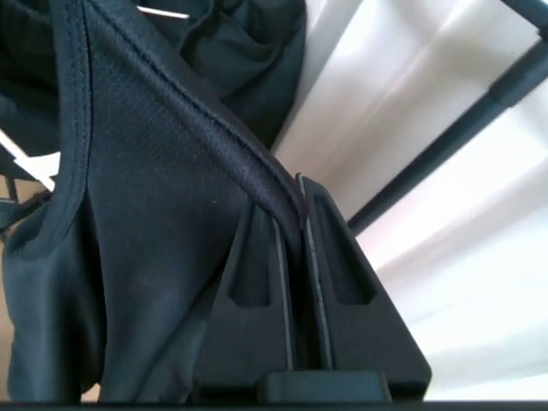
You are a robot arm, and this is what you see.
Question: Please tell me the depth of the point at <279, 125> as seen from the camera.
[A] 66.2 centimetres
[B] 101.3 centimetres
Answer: A

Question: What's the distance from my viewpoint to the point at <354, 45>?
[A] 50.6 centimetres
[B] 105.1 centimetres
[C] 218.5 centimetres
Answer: A

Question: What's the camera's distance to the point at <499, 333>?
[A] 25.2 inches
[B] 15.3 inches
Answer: A

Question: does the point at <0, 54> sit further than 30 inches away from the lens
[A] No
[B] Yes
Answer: A

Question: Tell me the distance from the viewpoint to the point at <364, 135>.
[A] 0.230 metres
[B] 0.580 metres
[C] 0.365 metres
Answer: B

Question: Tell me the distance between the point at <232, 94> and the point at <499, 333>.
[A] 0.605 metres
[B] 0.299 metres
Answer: A

